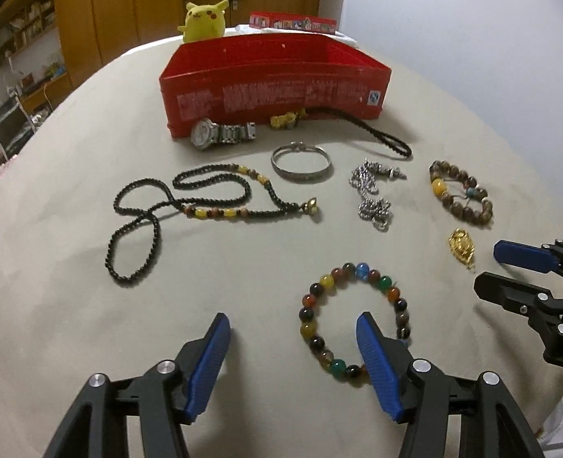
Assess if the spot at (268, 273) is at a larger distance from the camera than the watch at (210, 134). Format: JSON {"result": false}
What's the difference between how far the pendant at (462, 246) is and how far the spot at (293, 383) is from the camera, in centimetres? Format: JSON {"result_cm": 4.8}
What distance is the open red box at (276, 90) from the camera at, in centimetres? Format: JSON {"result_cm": 22.2}
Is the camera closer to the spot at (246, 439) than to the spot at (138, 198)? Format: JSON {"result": true}
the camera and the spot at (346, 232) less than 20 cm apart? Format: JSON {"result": true}
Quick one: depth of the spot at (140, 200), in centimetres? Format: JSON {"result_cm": 17.6}
